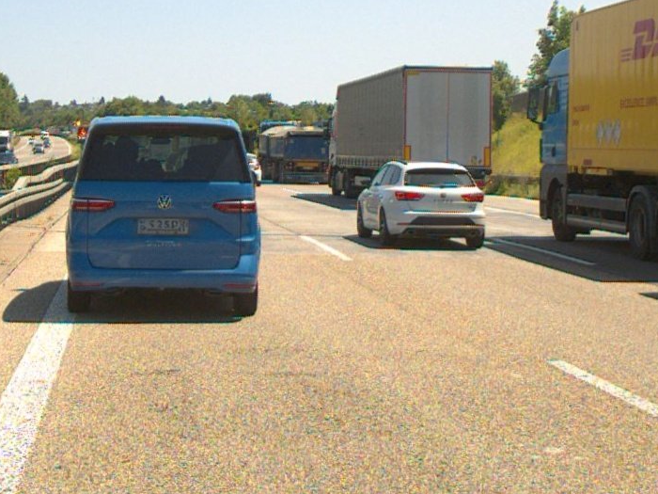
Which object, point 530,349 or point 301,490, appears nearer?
point 301,490

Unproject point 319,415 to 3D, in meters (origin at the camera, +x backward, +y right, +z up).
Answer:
(-9.17, -0.06, -0.95)

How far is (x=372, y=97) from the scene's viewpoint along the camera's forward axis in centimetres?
4942

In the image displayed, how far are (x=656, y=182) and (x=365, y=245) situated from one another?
6155 mm

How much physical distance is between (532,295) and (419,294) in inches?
50.2

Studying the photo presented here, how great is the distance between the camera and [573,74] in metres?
28.1

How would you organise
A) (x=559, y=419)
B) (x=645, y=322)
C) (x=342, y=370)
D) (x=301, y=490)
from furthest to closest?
(x=645, y=322)
(x=342, y=370)
(x=559, y=419)
(x=301, y=490)

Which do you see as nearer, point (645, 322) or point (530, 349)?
point (530, 349)

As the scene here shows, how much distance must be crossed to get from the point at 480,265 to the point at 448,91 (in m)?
22.5

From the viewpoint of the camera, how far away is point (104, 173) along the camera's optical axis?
13912 mm

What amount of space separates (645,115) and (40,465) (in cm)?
1808

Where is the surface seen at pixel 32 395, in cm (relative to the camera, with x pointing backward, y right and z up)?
(-969, -190, -91)

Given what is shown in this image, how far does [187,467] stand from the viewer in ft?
24.8

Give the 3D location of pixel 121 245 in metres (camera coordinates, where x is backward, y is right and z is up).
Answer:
(-13.84, -1.90, 0.01)

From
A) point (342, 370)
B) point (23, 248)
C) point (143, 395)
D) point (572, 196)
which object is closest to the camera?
point (143, 395)

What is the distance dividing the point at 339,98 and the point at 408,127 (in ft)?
45.0

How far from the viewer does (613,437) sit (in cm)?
867

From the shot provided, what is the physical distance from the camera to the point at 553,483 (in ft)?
24.3

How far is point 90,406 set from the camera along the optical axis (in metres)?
9.28

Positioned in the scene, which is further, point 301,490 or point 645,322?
point 645,322

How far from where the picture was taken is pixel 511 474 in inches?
300

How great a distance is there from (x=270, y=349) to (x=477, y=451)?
4245 mm

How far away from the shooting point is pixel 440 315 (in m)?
15.2
